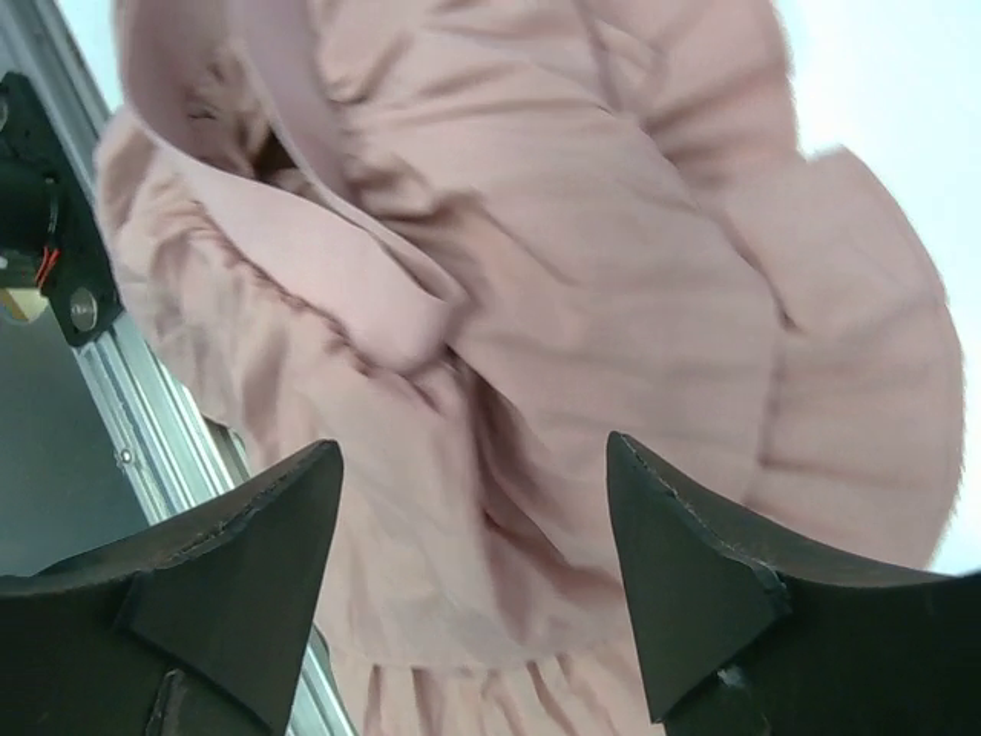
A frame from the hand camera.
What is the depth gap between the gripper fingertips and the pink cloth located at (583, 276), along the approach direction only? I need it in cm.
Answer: 7.1
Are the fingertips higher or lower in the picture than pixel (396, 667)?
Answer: higher
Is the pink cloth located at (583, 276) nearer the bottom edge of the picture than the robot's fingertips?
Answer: no
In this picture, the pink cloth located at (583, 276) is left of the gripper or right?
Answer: right
